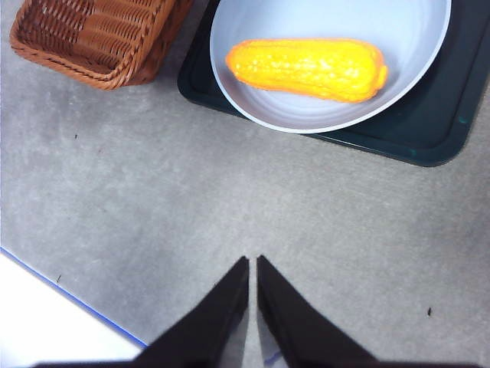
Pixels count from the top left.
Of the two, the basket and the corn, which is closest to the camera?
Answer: The corn is the nearer one.
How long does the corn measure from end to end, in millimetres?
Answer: It's about 133 mm long.
